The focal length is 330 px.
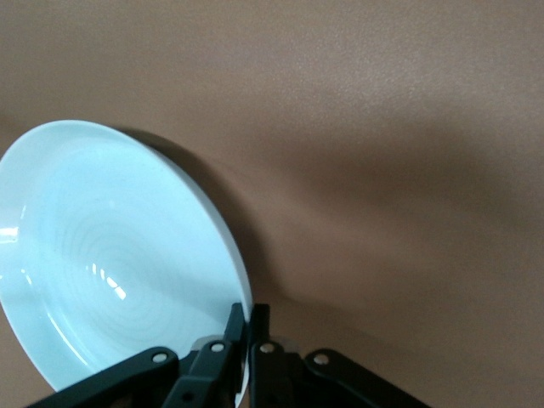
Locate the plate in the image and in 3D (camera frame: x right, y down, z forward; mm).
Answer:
(111, 272), at (-98, 41, 198)

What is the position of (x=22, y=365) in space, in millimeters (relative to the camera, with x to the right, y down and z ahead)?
(-197, 125, 255)

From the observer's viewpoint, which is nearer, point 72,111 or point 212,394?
point 212,394

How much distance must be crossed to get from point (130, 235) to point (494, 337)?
0.185m

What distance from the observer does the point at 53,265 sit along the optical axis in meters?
0.213

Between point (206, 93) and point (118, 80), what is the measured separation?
0.168 feet

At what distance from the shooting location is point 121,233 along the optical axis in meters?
0.187

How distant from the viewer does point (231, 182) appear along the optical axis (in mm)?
159

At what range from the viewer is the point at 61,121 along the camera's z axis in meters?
0.158

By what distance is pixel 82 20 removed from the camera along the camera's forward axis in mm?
165

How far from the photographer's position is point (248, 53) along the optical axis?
142 mm

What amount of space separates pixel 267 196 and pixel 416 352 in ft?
0.327

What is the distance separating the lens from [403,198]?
0.446ft

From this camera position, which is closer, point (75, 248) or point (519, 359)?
point (519, 359)

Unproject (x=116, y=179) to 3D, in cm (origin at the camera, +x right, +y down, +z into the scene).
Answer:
(-8.4, -1.4, 17.5)

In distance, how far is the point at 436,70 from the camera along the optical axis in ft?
0.398

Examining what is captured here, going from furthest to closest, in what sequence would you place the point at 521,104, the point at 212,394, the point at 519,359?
1. the point at 519,359
2. the point at 521,104
3. the point at 212,394

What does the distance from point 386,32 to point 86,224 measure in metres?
0.187
